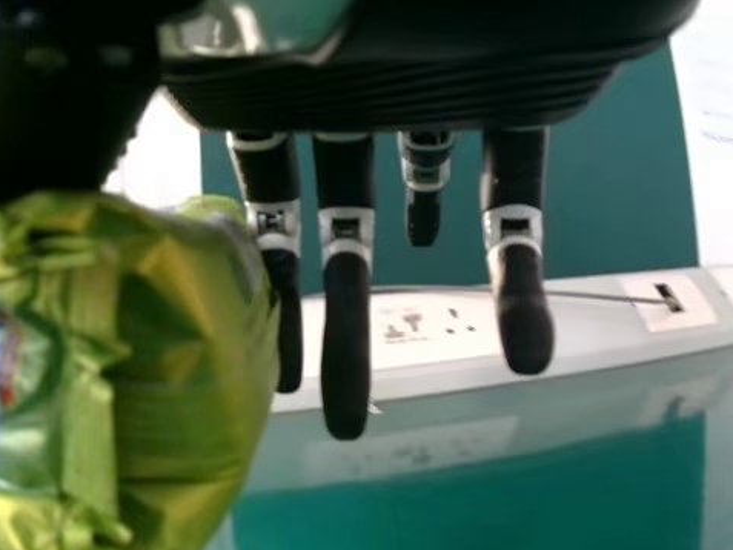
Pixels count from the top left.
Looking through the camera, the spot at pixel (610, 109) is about six hundred eighty-seven millimetres away.
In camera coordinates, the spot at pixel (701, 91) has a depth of seven hundred thirty-three millimetres.
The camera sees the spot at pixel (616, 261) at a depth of six hundred seventy-eight millimetres.
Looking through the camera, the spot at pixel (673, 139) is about seven hundred eleven millimetres away.
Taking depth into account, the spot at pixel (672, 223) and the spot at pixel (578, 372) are two hundred eighty-nine millimetres apart.
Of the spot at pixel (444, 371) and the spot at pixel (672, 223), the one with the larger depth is the spot at pixel (672, 223).
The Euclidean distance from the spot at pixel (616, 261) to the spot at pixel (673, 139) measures two hundred three millimetres.
